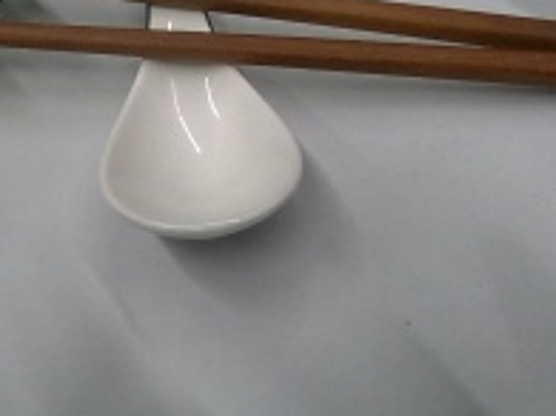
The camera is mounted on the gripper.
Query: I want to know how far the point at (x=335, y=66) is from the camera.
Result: 6.0 inches
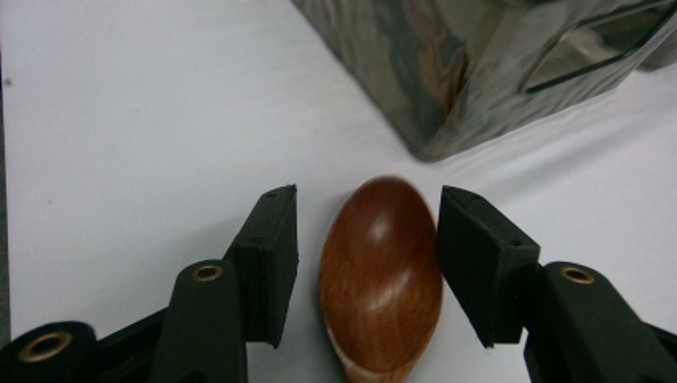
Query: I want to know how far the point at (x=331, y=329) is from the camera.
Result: 4.2 inches
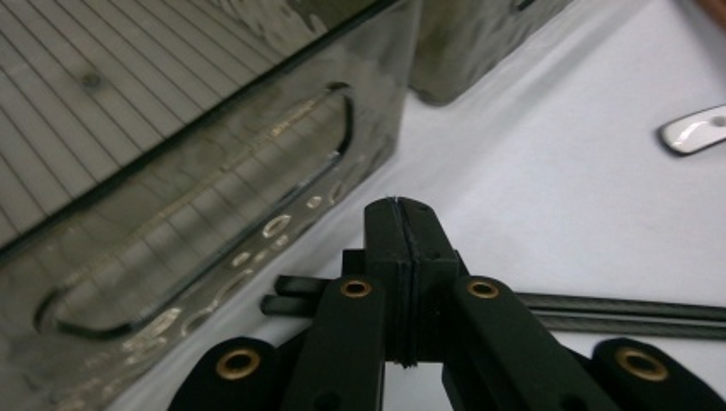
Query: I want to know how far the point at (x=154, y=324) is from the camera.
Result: 3.9 inches
